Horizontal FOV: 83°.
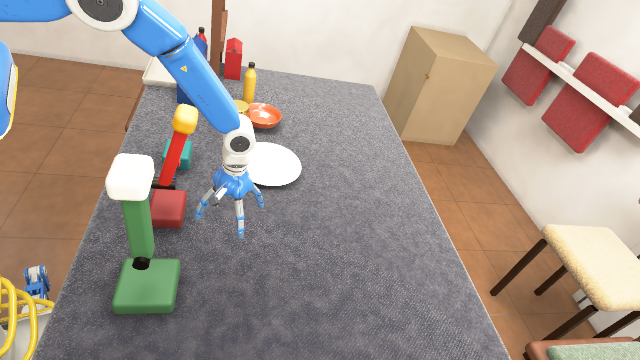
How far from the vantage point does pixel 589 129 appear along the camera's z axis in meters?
2.285

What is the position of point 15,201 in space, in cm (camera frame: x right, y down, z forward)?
(-157.3, 11.1, 188.5)

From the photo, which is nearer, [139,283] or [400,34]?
[139,283]

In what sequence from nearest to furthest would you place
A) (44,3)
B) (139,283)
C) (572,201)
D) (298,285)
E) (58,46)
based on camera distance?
(44,3)
(139,283)
(298,285)
(572,201)
(58,46)

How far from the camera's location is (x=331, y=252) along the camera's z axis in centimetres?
118.3

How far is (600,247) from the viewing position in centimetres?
172.3

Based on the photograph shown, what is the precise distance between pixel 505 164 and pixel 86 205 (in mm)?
3047

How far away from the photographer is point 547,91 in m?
2.725

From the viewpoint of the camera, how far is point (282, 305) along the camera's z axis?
1007 mm

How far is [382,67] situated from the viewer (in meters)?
3.390

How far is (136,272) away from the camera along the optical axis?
92.9cm

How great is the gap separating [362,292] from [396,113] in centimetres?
245.1

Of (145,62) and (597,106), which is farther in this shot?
(145,62)

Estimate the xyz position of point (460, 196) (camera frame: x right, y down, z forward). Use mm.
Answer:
(1074, 126, 2790)

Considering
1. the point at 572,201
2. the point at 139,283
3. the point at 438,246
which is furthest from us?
the point at 572,201

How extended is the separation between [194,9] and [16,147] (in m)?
1.551

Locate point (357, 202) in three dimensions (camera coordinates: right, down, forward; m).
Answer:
(0.143, 0.086, 1.390)

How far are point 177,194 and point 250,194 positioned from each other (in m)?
0.248

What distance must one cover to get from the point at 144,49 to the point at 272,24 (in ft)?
8.518

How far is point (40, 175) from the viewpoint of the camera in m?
2.043

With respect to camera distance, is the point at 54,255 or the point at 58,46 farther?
the point at 58,46

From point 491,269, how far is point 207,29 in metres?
2.743

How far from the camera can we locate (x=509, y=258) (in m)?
2.404
